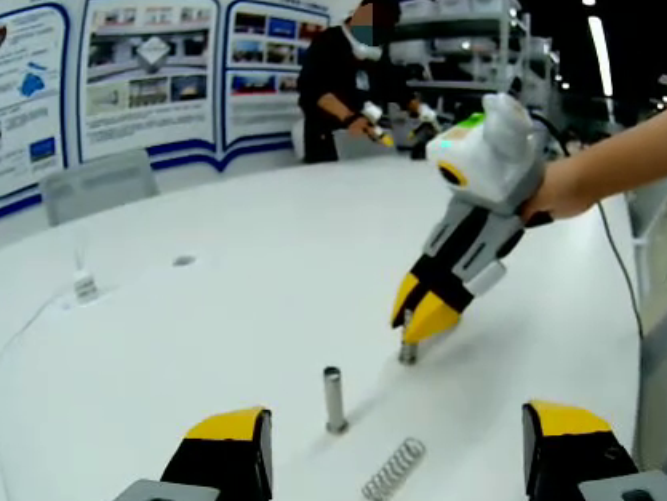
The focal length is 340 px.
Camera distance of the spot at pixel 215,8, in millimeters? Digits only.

1778

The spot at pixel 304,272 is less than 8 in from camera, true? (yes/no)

no

